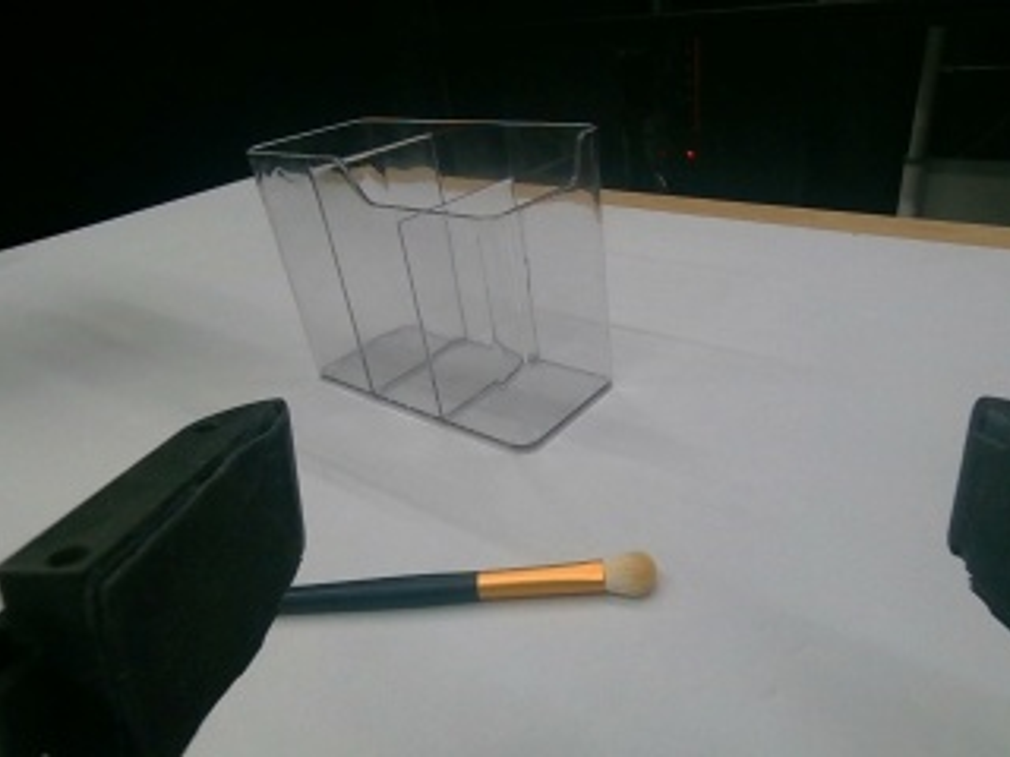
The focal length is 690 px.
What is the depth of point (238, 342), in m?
0.357
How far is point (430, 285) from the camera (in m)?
0.230
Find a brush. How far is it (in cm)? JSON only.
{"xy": [620, 575], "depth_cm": 18.2}
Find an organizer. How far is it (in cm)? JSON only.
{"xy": [433, 212], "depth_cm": 21.0}
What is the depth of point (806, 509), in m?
0.208
